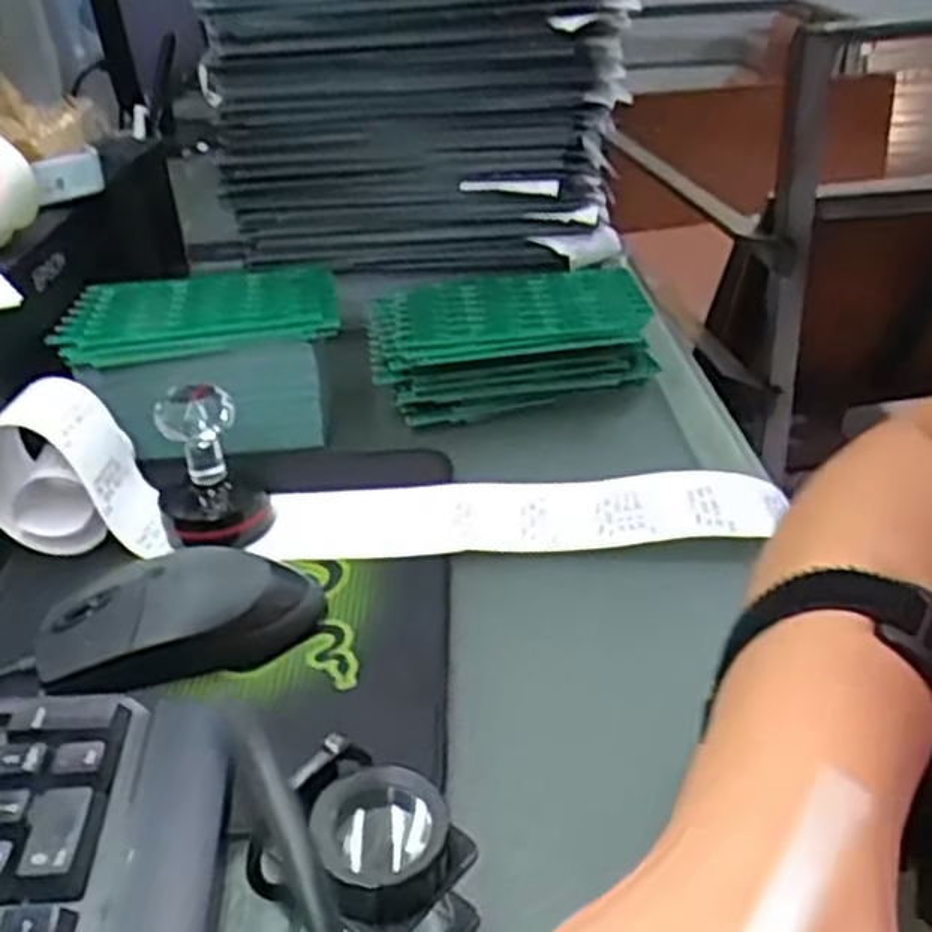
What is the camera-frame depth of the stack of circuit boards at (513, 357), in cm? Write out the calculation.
Opposite edges: (372, 368), (652, 312)
Physical span across the line of sight ≈ 17.7 cm
Apparent span = √((652 - 372)² + (368 - 312)²) = 286 px
Focal length ≈ 950 px
Distance = focal length · physical span / apparent span = 950 · 17.7 / 286 = 58.8 cm
